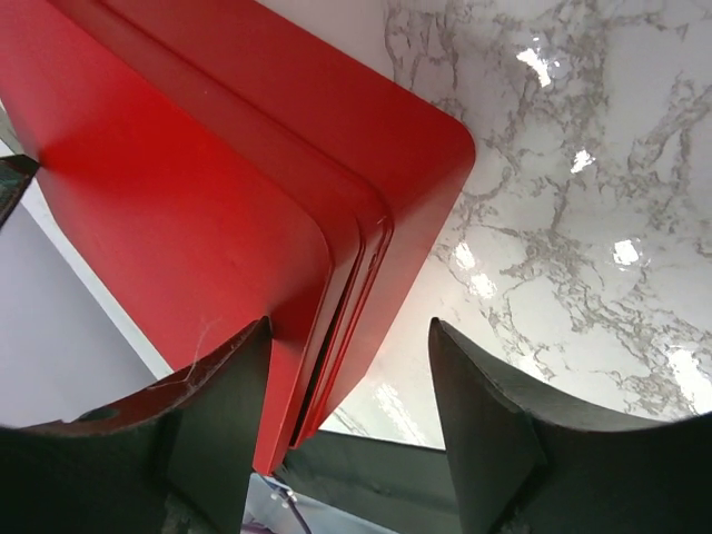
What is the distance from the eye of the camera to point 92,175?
0.205m

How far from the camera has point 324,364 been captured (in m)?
0.162

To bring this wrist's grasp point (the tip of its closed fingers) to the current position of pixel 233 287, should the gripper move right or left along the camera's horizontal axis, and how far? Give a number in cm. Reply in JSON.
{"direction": "left", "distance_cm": 4.2}

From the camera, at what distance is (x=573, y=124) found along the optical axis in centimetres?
13.0

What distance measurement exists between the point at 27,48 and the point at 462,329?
0.228 metres

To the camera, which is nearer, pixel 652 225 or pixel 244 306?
pixel 652 225

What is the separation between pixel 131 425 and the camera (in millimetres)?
62

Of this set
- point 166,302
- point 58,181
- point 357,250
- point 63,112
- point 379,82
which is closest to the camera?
point 357,250

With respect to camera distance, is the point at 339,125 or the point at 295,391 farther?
the point at 295,391

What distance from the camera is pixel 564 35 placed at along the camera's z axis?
0.393 ft

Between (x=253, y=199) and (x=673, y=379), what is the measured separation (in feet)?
0.517

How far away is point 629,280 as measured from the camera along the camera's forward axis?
145 mm

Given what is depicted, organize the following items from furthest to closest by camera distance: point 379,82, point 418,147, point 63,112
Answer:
point 63,112 → point 379,82 → point 418,147

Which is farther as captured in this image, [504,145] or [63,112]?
[63,112]

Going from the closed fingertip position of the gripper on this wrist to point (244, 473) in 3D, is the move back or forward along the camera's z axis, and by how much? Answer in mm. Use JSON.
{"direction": "back", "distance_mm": 39}

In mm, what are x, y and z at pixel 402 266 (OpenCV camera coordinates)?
(18, -1, 165)

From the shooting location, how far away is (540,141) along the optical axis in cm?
13.9

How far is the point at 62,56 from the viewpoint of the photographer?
16.2cm

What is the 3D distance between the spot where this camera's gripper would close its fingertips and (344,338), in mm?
14

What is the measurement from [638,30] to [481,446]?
10.9 cm

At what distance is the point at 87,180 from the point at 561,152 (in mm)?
214

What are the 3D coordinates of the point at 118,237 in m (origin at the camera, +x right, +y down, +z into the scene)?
(-0.123, -0.016, 0.226)

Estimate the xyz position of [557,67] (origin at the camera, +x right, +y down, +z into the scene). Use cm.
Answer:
(5.9, -5.8, 12.5)

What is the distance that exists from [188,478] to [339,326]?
0.076 metres

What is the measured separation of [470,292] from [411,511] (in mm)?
247

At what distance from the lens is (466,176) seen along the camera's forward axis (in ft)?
0.521

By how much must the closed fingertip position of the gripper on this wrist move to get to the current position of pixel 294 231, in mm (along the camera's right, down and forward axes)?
(-14, -30, -34)
